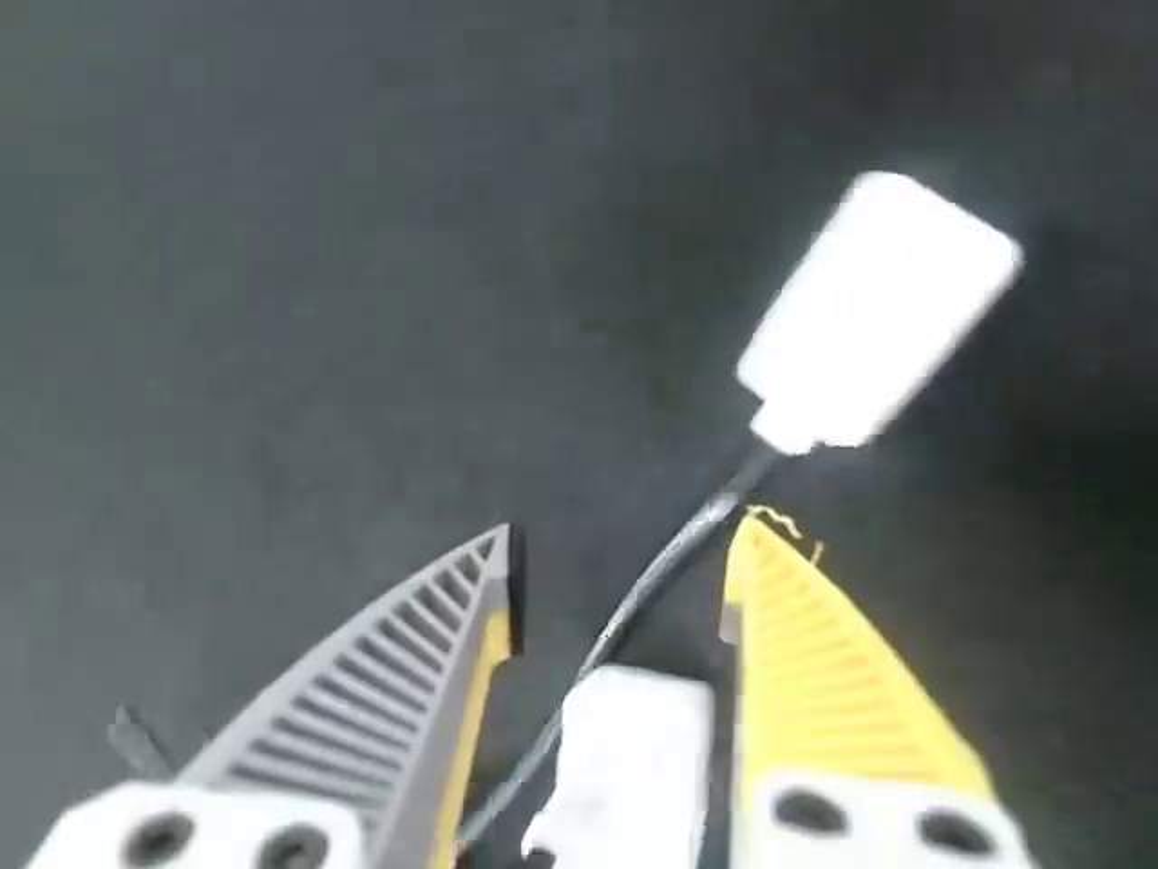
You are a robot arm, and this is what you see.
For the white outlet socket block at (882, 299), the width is 3.9 centimetres.
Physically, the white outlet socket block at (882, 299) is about 6.5 centimetres in length.
